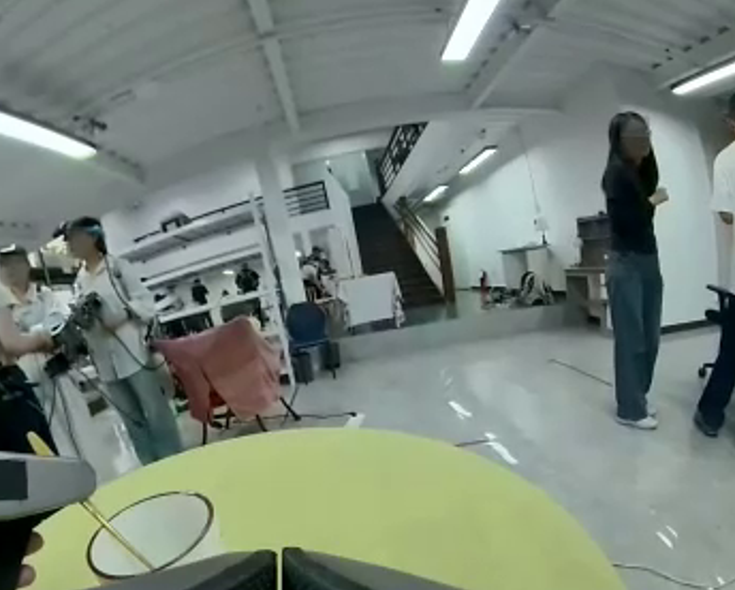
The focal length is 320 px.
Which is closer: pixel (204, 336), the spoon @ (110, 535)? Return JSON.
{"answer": "spoon @ (110, 535)"}
